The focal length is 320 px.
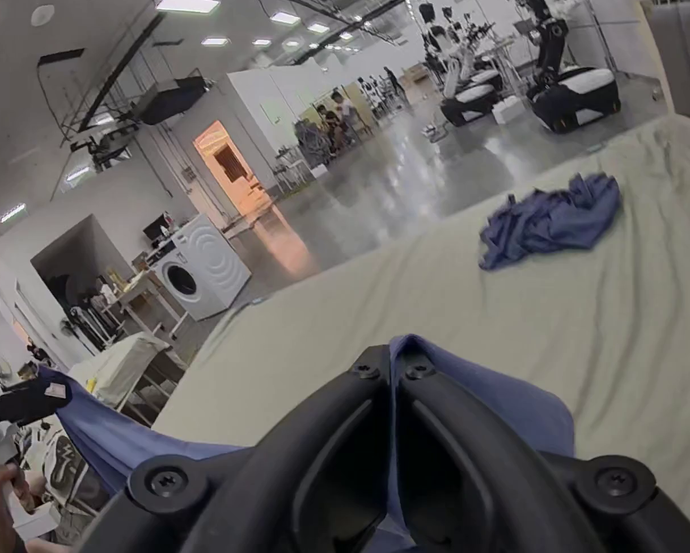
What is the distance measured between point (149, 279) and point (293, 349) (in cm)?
306.5

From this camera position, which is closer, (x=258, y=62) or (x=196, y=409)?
(x=196, y=409)

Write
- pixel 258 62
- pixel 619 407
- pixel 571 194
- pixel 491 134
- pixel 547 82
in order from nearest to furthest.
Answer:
pixel 619 407, pixel 571 194, pixel 547 82, pixel 491 134, pixel 258 62

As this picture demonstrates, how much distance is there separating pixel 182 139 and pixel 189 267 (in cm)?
574.9

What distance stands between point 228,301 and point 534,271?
288.5 centimetres

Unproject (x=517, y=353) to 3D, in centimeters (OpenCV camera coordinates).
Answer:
(27.9, 13.9, 48.0)

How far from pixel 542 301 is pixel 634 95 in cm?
257.4

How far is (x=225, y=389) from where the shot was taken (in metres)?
0.939

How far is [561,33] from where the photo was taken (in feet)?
4.831

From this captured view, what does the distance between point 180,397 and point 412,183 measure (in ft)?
8.708

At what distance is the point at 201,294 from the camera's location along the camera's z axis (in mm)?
2955

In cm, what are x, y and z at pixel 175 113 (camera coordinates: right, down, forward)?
(-417.1, -360.3, 635.9)

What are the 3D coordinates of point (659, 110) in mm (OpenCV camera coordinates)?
(2064, -1001, 1206)

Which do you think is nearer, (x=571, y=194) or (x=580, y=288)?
(x=580, y=288)

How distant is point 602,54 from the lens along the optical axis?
1952 millimetres

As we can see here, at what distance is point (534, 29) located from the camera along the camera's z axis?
1.590 metres

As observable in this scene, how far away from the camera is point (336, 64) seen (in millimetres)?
6541

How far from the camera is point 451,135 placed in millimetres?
3431

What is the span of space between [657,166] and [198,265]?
315.7cm

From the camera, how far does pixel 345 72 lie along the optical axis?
21.554ft

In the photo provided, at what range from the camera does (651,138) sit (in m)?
0.567

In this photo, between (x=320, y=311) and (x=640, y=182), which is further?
(x=320, y=311)

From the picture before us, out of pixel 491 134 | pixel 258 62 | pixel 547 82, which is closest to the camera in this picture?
pixel 547 82
